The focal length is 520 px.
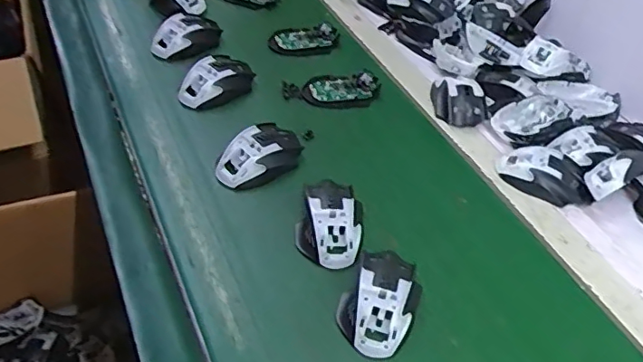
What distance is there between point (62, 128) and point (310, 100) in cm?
57.3

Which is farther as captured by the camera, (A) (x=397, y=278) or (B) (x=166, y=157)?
(B) (x=166, y=157)

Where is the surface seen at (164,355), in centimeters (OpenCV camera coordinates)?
(-14.5, 16.1, 48.2)

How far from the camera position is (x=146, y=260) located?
1.758 ft

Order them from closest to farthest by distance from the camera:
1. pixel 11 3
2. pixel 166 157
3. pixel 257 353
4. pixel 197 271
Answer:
pixel 257 353
pixel 197 271
pixel 166 157
pixel 11 3

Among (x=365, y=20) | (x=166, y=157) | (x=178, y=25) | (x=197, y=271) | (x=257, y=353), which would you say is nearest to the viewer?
(x=257, y=353)

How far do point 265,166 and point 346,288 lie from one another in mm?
184

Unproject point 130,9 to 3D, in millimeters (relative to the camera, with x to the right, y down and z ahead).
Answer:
(-318, -286, 874)

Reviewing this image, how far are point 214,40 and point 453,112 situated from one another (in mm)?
400

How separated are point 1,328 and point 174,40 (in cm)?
55.1

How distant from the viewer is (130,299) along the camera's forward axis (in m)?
0.51

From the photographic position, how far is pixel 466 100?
2.501 ft

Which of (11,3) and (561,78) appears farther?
(11,3)

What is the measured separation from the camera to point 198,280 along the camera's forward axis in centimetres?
55.1

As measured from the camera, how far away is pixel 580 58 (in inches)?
33.64

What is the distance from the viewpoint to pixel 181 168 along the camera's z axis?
0.64 metres

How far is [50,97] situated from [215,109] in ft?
1.58

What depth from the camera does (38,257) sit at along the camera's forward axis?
83.2cm

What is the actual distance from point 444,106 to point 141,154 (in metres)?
0.42

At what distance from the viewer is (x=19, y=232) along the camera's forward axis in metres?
0.77

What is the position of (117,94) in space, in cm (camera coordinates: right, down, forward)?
(-29.1, -12.3, 74.7)

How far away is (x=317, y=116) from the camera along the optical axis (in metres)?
0.75
